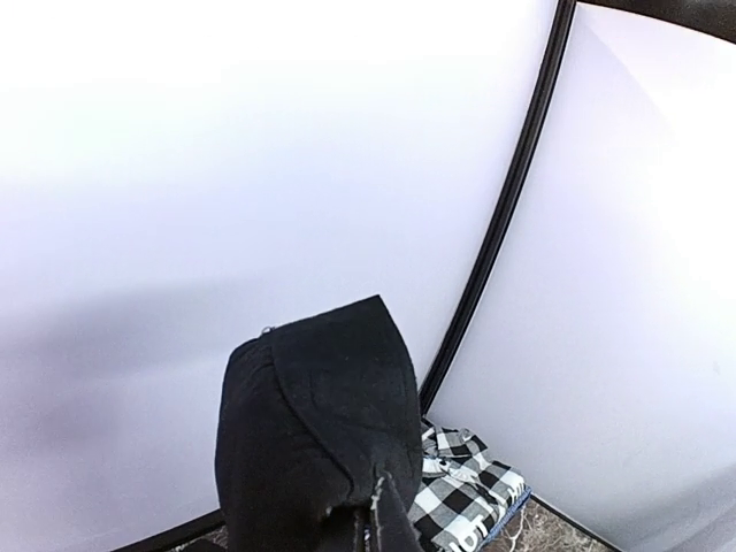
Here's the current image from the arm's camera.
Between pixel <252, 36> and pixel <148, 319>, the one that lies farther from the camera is pixel <148, 319>.
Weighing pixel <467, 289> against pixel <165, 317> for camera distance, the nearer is pixel <165, 317>.
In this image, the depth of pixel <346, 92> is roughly 13.8 in.
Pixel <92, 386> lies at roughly 11.1 in from the camera.
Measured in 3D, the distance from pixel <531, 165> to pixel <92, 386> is 30.2 in.
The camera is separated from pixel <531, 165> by 27.2 in.
